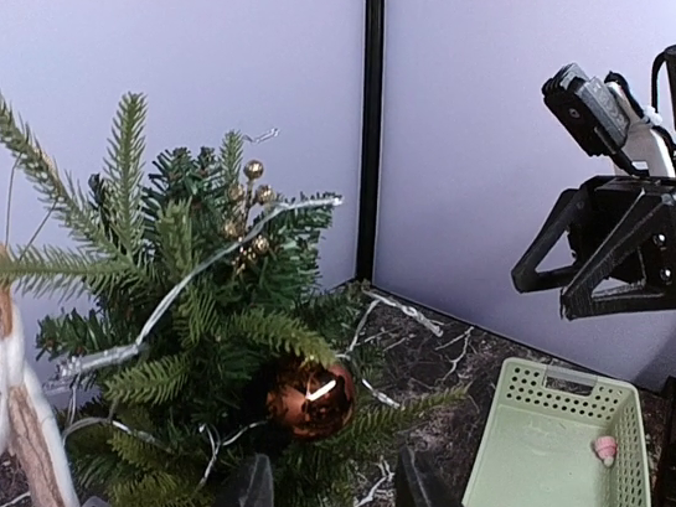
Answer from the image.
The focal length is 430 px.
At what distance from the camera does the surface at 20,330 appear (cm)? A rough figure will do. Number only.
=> 12
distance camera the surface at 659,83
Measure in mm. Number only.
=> 510
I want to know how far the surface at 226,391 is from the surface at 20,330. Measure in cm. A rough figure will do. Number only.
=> 11
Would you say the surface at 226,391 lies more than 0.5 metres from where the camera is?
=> No
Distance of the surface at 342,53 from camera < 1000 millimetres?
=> Yes
